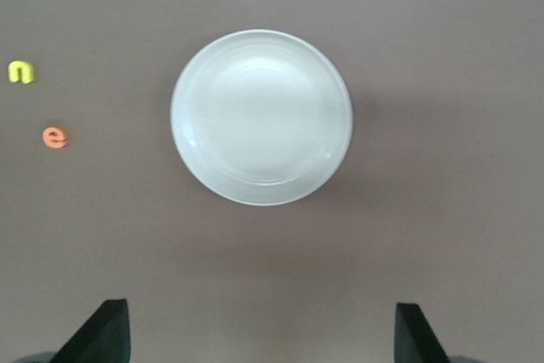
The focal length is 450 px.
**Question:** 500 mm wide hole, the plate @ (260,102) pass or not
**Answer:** Yes.

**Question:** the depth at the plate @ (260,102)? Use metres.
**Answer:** 0.511 m.

